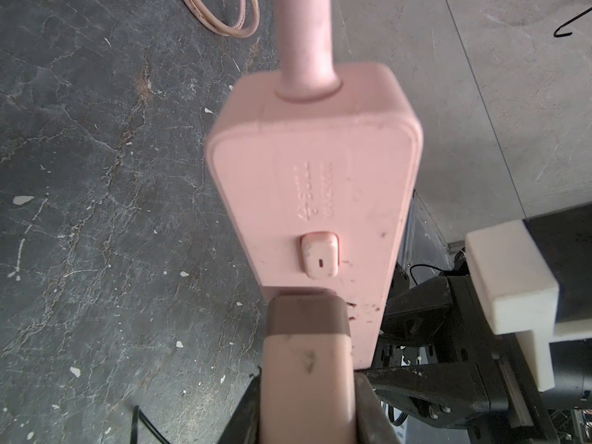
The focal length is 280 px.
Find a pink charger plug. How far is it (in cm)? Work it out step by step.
Pixel: (308, 409)
Opposite edges: (259, 392), (354, 392)
Size in pixels = 354 - 259 = 95 px
Physical size ~ 2.5 cm
Distance from the camera = focal length * physical size / size in pixels = 280 * 2.5 / 95 = 7.4 cm
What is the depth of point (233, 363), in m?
0.237
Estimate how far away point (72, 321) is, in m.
0.170
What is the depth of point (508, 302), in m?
0.093
